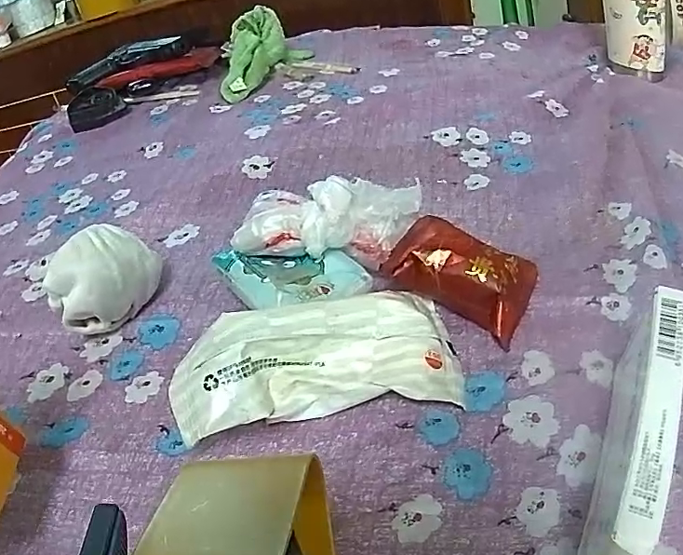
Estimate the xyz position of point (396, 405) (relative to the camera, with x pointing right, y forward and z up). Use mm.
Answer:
(24, 234, -52)

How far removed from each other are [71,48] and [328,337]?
912mm

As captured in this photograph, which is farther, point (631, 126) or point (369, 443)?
point (631, 126)

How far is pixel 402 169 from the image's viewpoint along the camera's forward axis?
402 millimetres

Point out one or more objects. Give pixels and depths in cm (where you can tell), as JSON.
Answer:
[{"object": "balled white sock", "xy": [102, 277], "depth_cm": 26.9}, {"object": "purple flowered cloth", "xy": [662, 149]}, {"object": "green rag", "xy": [250, 53], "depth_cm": 59.5}, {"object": "teal tissue pack", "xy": [287, 277], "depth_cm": 27.9}, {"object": "white wrapper", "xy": [316, 363], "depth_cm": 22.7}, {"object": "white medicine box", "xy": [633, 439], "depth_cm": 15.2}]

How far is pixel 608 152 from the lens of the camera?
15.63 inches

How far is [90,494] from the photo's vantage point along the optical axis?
20.9 centimetres

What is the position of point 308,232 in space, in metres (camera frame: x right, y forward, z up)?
(-0.016, 0.279, 0.022)

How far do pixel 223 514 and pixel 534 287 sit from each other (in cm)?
22.1

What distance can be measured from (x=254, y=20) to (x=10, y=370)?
19.79 inches

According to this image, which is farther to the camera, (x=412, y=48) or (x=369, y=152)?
(x=412, y=48)

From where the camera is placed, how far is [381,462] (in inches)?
8.36

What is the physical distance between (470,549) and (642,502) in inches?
2.70

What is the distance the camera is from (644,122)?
0.435m

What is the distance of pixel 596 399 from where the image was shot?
0.225 meters

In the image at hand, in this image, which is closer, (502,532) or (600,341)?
(502,532)

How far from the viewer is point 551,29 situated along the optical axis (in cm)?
68.2

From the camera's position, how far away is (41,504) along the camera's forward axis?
0.674ft
